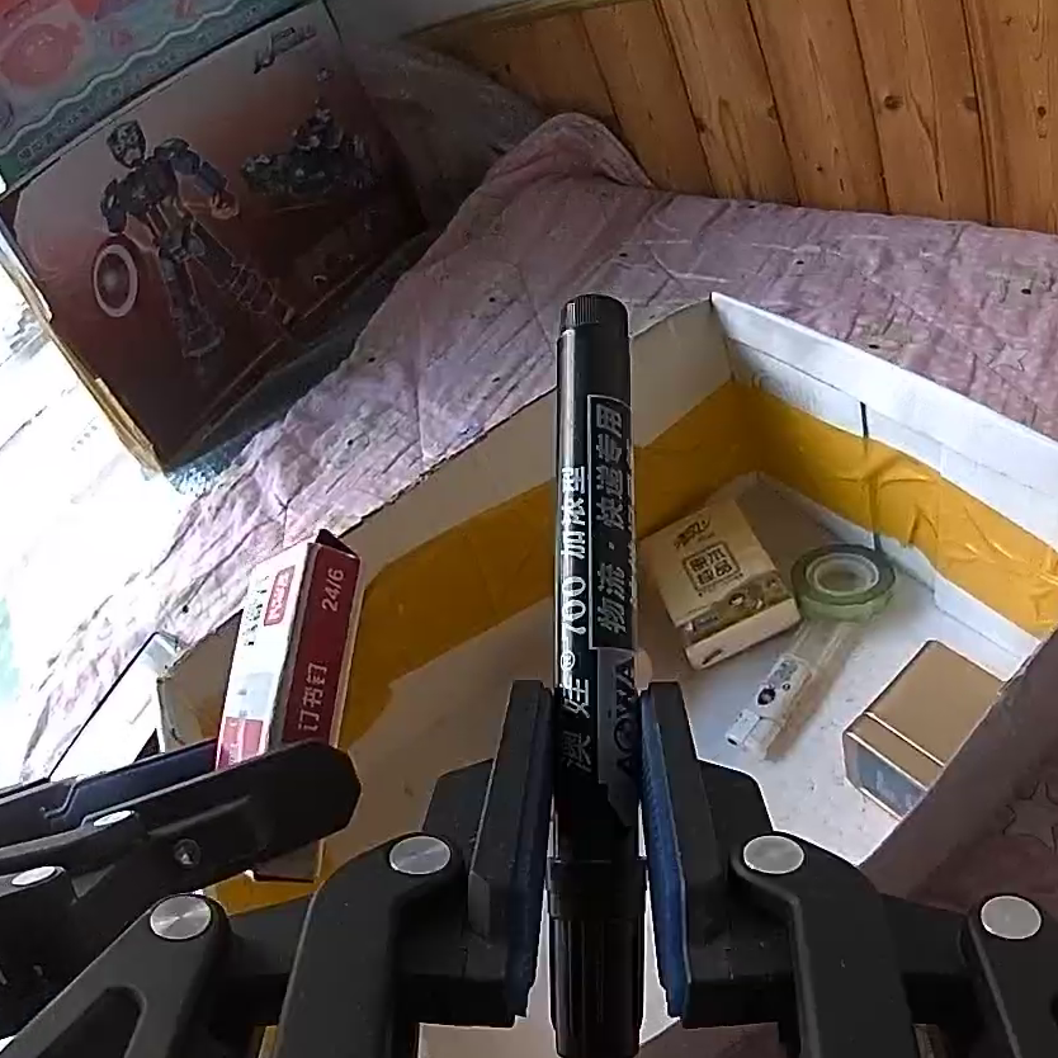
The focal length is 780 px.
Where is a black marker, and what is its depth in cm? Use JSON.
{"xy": [593, 582], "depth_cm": 12.6}
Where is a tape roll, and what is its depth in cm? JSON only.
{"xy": [842, 585], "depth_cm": 34.4}
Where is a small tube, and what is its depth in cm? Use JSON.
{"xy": [789, 684], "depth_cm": 31.7}
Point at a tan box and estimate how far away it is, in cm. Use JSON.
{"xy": [922, 722], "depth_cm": 24.9}
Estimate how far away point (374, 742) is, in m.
0.358
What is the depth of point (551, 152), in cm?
72.6
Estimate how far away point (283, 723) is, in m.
0.140
